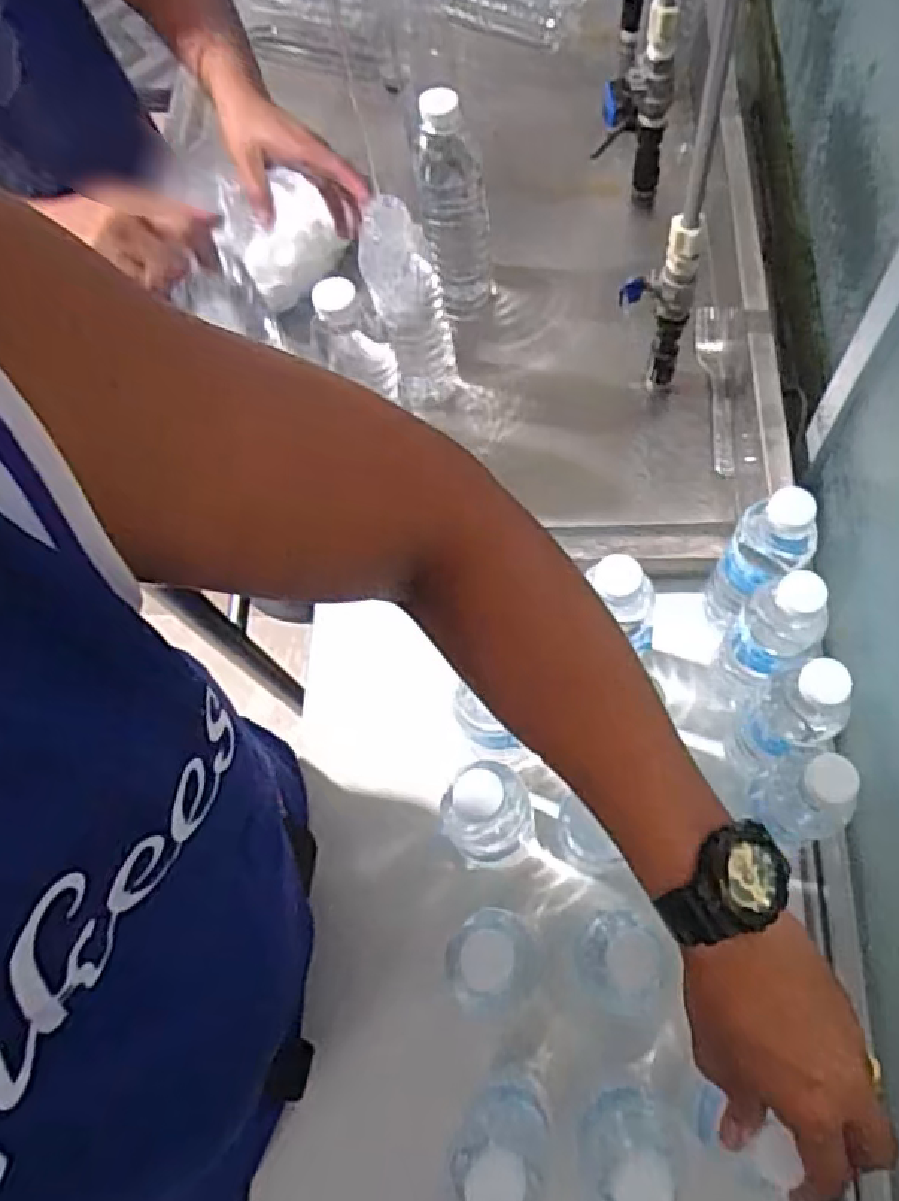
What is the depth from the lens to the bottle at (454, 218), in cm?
76.7
